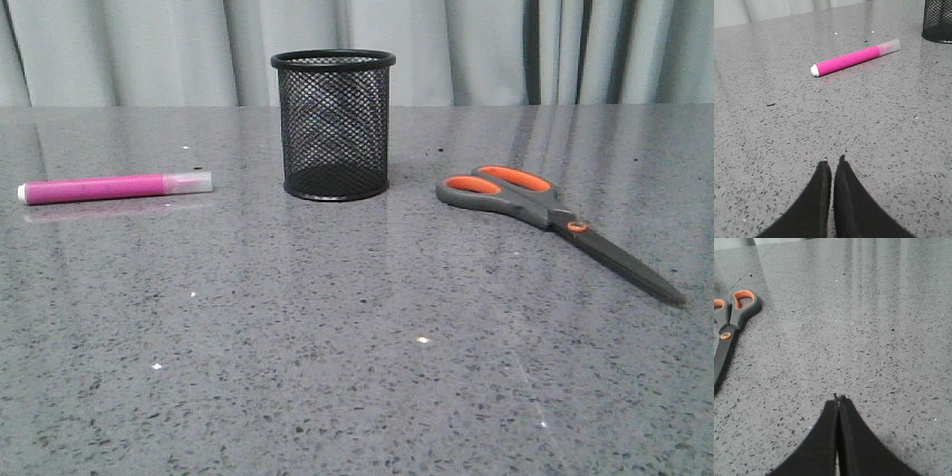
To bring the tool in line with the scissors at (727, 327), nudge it left.
